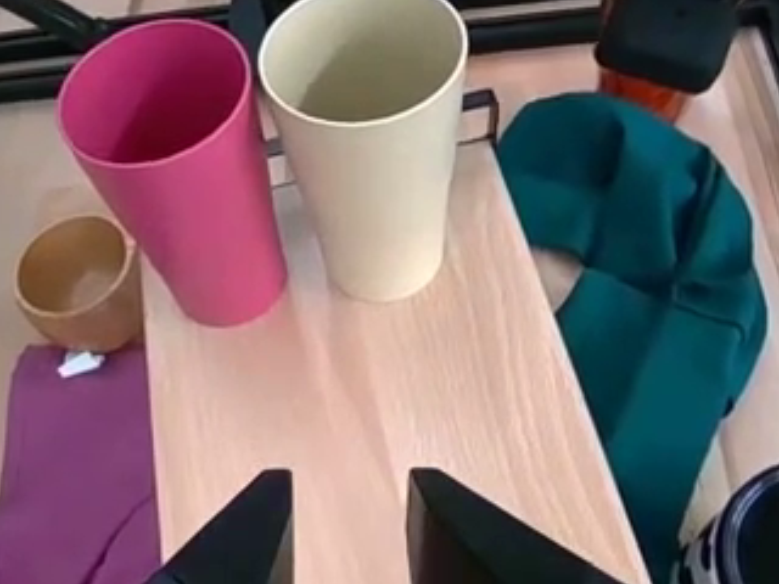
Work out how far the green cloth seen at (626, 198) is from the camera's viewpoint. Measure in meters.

Approx. 0.518 meters

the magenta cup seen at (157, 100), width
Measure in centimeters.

Approx. 6.7 centimeters

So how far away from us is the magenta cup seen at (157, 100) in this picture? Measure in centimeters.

Approx. 33.9 centimeters

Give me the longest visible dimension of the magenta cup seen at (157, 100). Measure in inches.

Approx. 5.3 inches

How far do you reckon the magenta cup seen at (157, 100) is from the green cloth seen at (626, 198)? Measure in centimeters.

Approx. 33.3 centimeters

